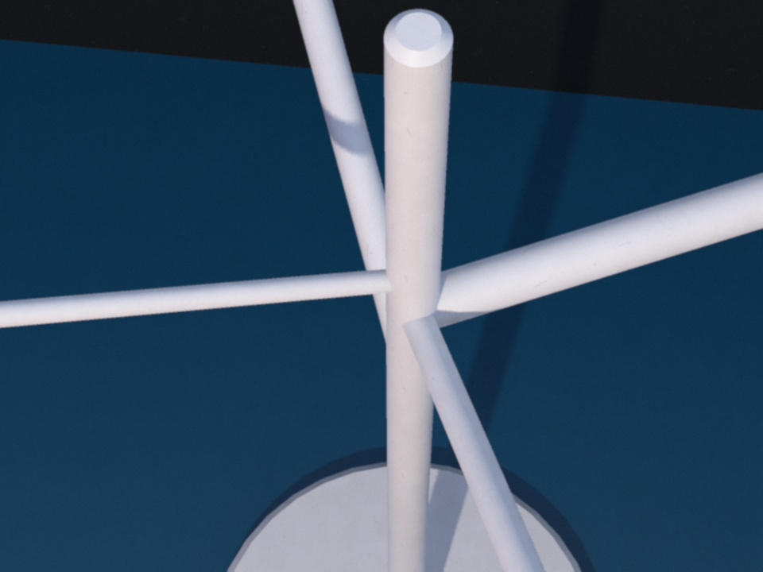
point column 193, row 539 depth value - 725 mm
point column 5, row 407 range from camera - 749 mm
camera-to-point column 673, row 226 distance - 419 mm
